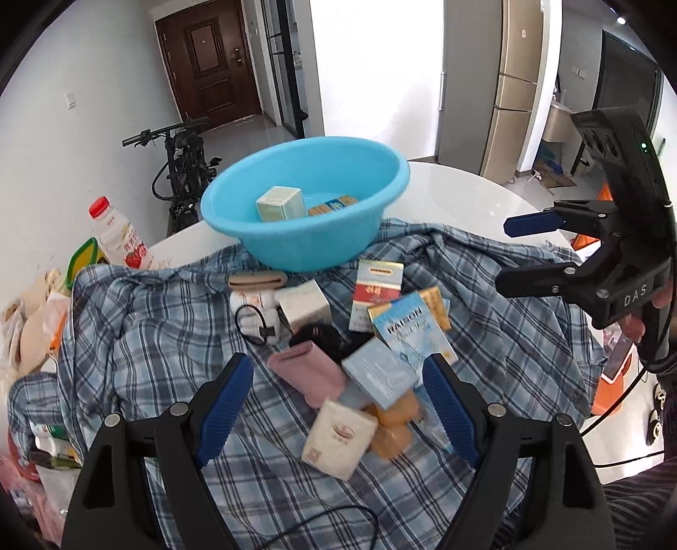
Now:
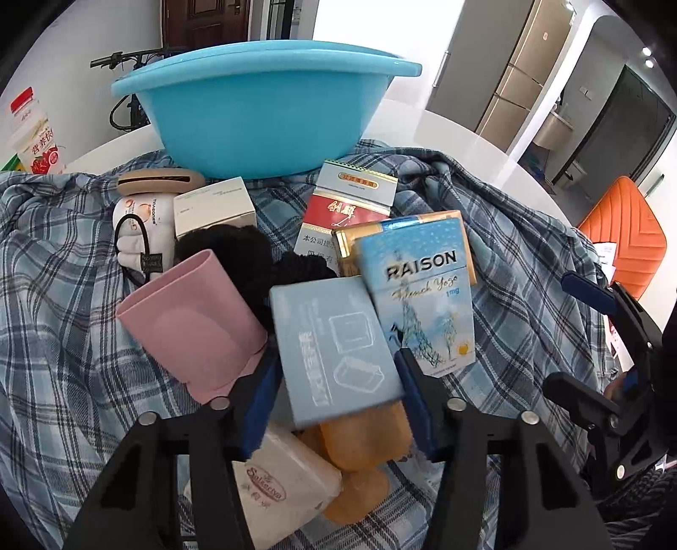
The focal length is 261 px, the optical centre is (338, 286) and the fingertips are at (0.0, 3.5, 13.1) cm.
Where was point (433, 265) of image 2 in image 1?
[410, 319]
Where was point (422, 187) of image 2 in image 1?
[426, 253]
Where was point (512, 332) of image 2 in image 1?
[489, 344]
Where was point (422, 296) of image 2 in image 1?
[410, 335]
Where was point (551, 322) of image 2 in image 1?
[531, 330]
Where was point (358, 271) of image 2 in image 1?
[377, 332]
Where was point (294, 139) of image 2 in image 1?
[339, 249]
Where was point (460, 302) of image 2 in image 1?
[432, 331]
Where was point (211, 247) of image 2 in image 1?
[312, 339]
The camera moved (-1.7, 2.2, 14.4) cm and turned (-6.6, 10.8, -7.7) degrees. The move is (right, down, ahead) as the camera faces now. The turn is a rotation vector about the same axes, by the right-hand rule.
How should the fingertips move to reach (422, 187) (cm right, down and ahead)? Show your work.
Same point in image 1: (426, 253)
Lens distortion: too large to triangulate
Depth ≈ 23.5 cm
Right of the camera ≈ 8.4 cm
Down from the camera ≈ -9.8 cm
From the fingertips = (right, down, depth) - fingertips = (8.4, -9.8, 23.5) - (0.0, 3.5, 13.1) = (8.4, -13.3, 10.4) cm
If I closed now, would that point be between the fingertips? no
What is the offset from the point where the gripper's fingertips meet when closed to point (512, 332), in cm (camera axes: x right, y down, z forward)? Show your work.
Same point in image 1: (489, 344)
Lens distortion: significant, but it mostly cancels in the depth
Corrected for the turn = (489, 344) rotated by (6.6, -10.8, 7.7) degrees = (421, 324)
Disparity in x = 421 - 512 = -91 px
Pixels from centre = 421 - 338 = 83 px
Depth = (focal length · move right - pixels from centre · move ahead) / disparity = (261 · (-1.7) - 83 · 14.4) / (-91) = (-443.7 - 1195.2) / (-91) = -1638.9 / (-91) = 18.0 cm
Right of the camera ≈ 14.6 cm
Down from the camera ≈ 3.8 cm
From the fingertips = (right, down, depth) - fingertips = (14.6, 3.8, 18.0) - (0.0, 3.5, 13.1) = (14.6, 0.3, 4.9) cm
If I closed now, would that point be between the fingertips? no
